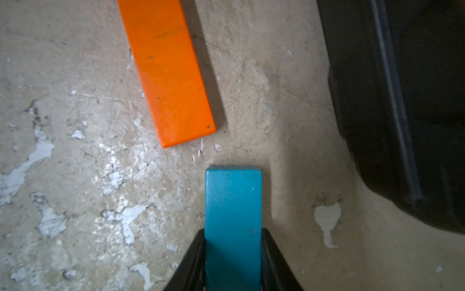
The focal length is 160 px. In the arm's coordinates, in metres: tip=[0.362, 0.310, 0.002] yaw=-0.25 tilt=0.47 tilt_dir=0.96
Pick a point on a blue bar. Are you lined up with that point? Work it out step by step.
Blue bar: pixel (232, 201)
Going straight down, the gripper lands at: (231, 238)
Gap right in the image ≈ -0.002 m
Gap up in the image ≈ 0.023 m
Image right, in the arm's axes = (cos(yaw), sin(yaw)) = (cos(-0.25), sin(-0.25)) = (0.969, -0.247)
Image up, in the arm's axes = (-sin(yaw), cos(yaw)) = (0.247, 0.969)
Move = gap right · image right + gap up · image up = -0.002 · (0.969, -0.247) + 0.023 · (0.247, 0.969) = (0.004, 0.023) m
Goal = tip + move = (0.362, 0.310) + (0.004, 0.023) = (0.366, 0.333) m
Distance to move = √(0.004² + 0.023²) = 0.023 m
Lined up (within 0.02 m)? 0.023 ≥ 0.02, so no
